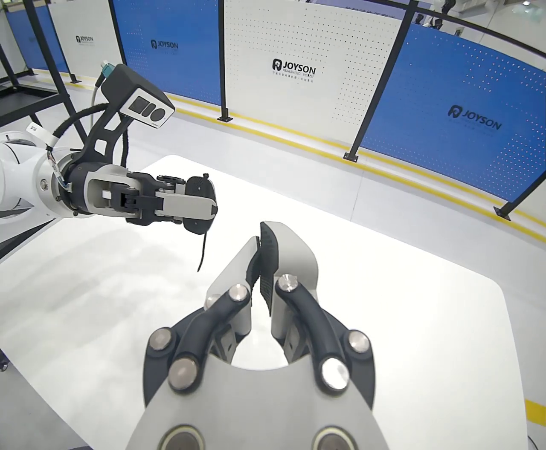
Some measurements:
**Tell which is farther away: pixel 324,214 or pixel 270,53. Reply in plain English.**
pixel 270,53

**Tell which is farther away: pixel 133,33 or pixel 410,296. Reply in plain English.**
pixel 133,33

**Tell which is farther away: pixel 128,12 or pixel 152,120. Reply in plain English.**
pixel 128,12

**Estimate how far from the lens pixel 91,71 is. Round it. Reply in plain English.**
About 2.5 meters.

**distance from pixel 133,33 to pixel 152,120? Round it. Reply in plain English.**
It's about 2.8 meters.

